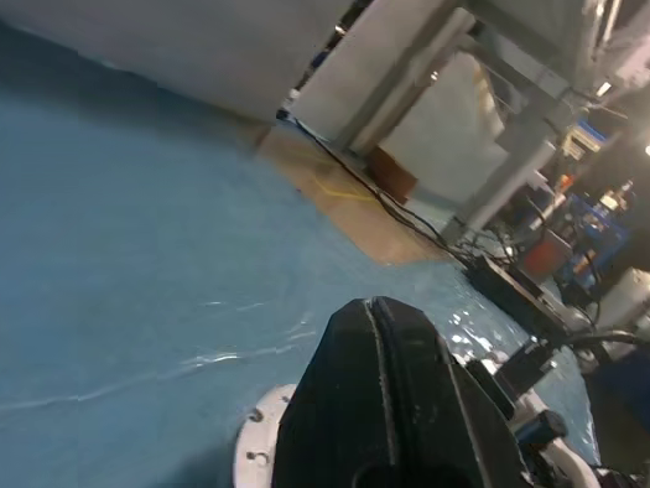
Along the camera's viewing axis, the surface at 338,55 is 969 mm out.
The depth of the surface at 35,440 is 169 mm.
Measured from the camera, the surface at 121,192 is 369 mm away.
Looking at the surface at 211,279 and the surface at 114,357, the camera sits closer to the surface at 114,357.
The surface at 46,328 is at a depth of 215 mm.
